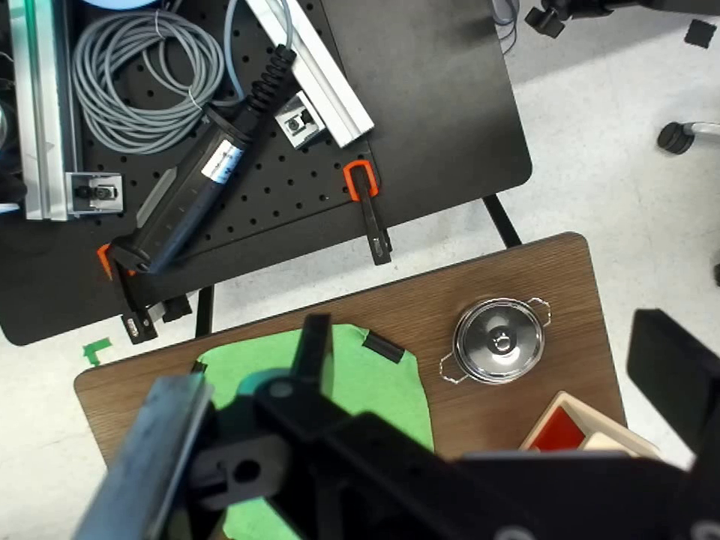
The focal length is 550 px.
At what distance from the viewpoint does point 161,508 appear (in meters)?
0.083

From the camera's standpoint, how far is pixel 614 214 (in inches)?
49.88

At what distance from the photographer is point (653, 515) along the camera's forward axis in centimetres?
8.0

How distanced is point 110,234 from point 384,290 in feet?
0.997

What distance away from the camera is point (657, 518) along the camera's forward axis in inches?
3.13

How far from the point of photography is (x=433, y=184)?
590 millimetres

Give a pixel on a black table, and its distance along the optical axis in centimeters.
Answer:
(436, 97), 57.3 centimeters

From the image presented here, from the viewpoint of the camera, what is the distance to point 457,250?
4.212 feet

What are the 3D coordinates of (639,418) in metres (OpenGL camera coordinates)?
(0.694, -0.370, -1.330)

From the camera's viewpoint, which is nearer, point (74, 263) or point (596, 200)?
point (74, 263)

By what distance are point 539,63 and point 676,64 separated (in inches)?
12.11

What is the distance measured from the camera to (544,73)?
1.221 metres

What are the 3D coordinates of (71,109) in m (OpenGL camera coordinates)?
(-0.283, 0.159, -0.559)

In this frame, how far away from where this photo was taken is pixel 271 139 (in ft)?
1.887

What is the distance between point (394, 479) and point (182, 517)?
0.034 metres

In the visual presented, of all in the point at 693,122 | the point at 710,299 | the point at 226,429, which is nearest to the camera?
the point at 226,429

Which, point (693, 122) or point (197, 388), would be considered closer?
point (197, 388)

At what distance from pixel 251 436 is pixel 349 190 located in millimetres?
488
